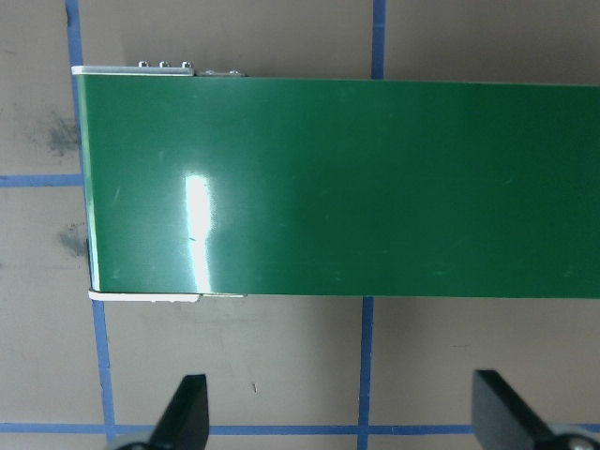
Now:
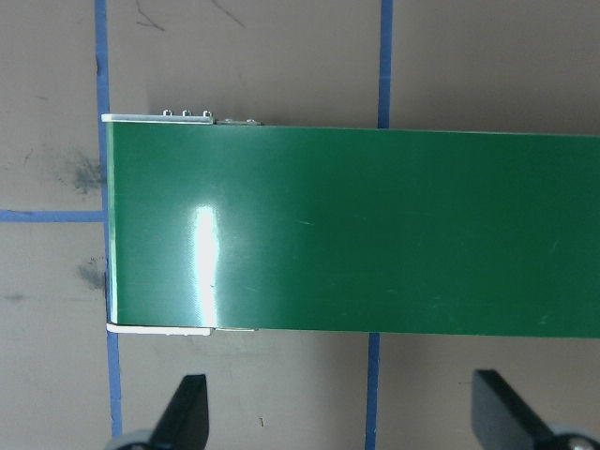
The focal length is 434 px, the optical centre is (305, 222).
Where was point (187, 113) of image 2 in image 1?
[164, 65]
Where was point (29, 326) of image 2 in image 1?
[11, 296]
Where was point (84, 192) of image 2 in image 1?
[61, 154]
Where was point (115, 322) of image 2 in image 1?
[98, 289]
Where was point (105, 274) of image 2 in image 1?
[87, 240]
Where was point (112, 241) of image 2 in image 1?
[89, 205]
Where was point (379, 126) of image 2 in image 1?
[372, 76]
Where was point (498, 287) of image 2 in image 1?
[496, 247]
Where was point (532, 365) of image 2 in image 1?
[527, 326]
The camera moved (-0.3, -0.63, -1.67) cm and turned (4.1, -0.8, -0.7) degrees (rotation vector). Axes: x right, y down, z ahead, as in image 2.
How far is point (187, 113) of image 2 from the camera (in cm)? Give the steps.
Match in image 1: (164, 65)
Lens distortion: small
Corrected for the turn = (164, 65) rotated by (-4.1, 0.8, 0.7) degrees = (175, 98)
Disparity in y = 98 - 113 = -15 px
Pixels from centre = 98 - 222 = -124 px
Depth = (focal length · move down - pixels from centre · move ahead) / disparity = (434 · (-0.63) - (-124) · (-1.67)) / (-15) = (-273.42 - 207.08) / (-15) = -480.5 / (-15) = 32.0 cm
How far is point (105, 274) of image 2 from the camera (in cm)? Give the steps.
Match in image 1: (87, 240)
Lens distortion: small
Corrected for the turn = (87, 240) rotated by (-4.1, 0.8, 0.7) degrees = (93, 268)
Disparity in x = 93 - 105 = -12 px
Pixels from centre = 93 - 305 = -212 px
Depth = (focal length · move right - pixels from centre · move ahead) / disparity = (434 · (-0.3) - (-212) · (-1.67)) / (-12) = (-130.2 - 354.04) / (-12) = -484.24 / (-12) = 40.4 cm
